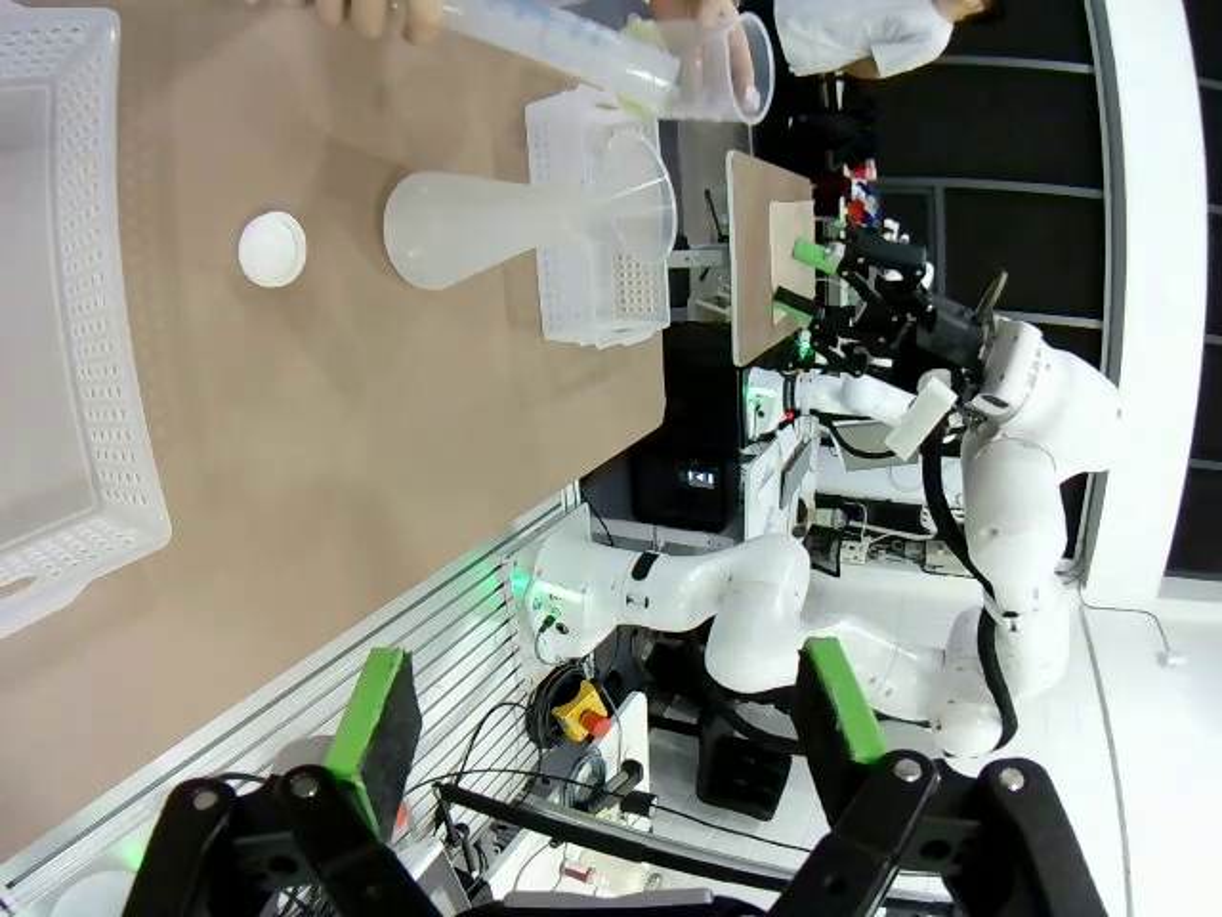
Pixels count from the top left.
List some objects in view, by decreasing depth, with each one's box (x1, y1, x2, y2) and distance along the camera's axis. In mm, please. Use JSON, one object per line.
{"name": "white plastic basket", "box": [525, 86, 670, 348], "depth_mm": 843}
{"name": "translucent plastic funnel", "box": [384, 132, 678, 290], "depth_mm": 511}
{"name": "white round lid", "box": [239, 212, 307, 287], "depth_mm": 427}
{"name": "white plastic basket", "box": [0, 0, 170, 636], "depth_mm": 322}

